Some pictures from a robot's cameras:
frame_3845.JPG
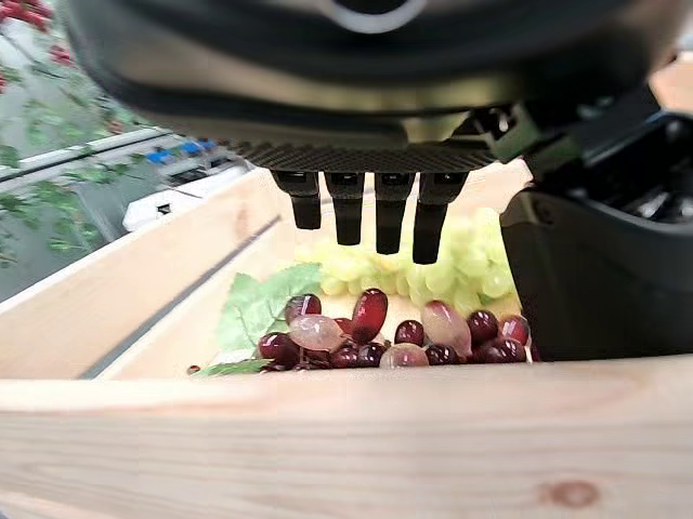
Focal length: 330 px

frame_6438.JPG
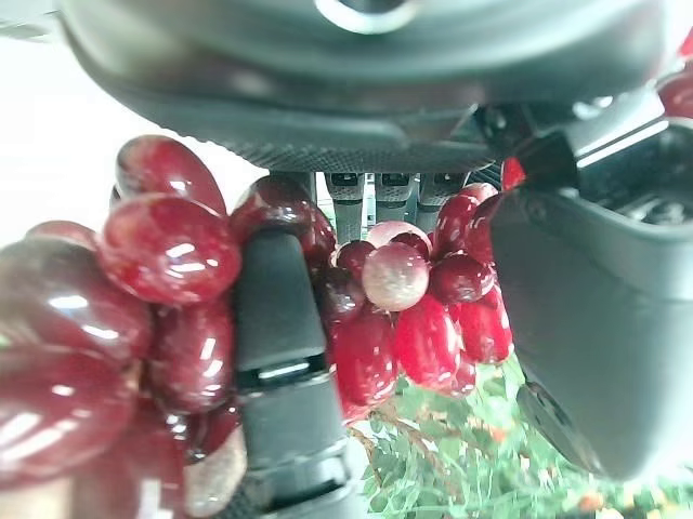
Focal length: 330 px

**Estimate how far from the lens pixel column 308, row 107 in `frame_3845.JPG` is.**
5.2 centimetres.

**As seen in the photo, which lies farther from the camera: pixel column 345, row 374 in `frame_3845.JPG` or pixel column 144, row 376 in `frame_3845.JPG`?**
Pixel column 144, row 376 in `frame_3845.JPG`.

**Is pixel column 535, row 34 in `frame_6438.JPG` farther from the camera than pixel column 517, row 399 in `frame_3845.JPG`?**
No.

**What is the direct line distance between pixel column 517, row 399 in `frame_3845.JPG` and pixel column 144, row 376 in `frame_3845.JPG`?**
26.7 centimetres.

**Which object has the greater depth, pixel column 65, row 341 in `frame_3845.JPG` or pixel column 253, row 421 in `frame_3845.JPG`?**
Pixel column 65, row 341 in `frame_3845.JPG`.

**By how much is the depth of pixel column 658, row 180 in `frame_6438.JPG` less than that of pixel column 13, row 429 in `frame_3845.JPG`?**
2.9 centimetres.

